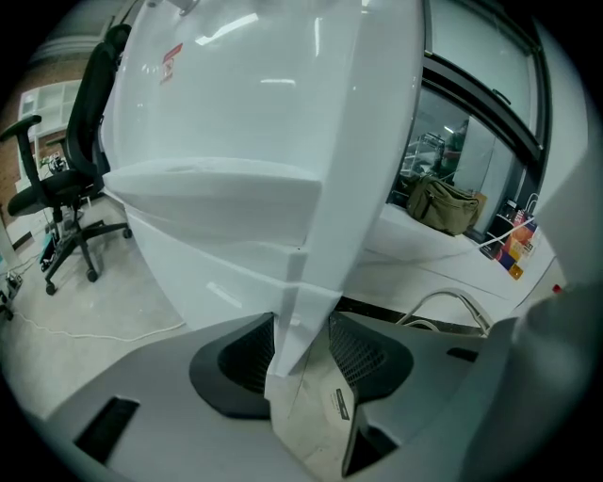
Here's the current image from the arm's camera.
what depth is the cabinet door at 325,216 at
No need to be exact.
Answer:
About 7 cm
Distance from the surface at 303,178 to the cabinet door at 325,216? No need to be exact.
Answer:
About 2 cm
Which one's nearer, the surface at 277,300 or the surface at 354,117?
Answer:
The surface at 354,117
What's the z-distance of the surface at 308,228 from the camera? No need to be exact.
Answer:
About 7 cm
